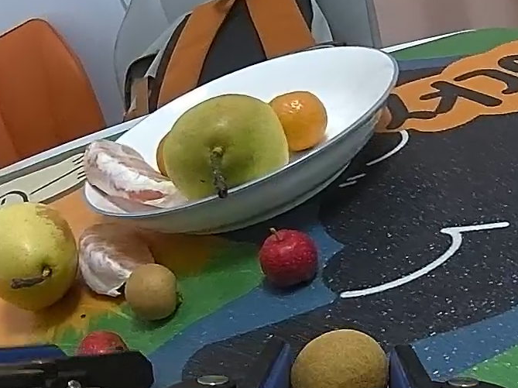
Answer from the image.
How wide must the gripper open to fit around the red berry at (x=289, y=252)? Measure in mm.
My estimate is 26 millimetres.
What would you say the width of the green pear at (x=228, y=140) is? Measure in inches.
Probably around 2.4 inches.
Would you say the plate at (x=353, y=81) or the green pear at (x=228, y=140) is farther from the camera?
The plate is the farther one.
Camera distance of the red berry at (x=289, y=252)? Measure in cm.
Somewhere near 24.5 centimetres.
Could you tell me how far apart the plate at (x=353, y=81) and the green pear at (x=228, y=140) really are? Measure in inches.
Close to 5.6 inches.
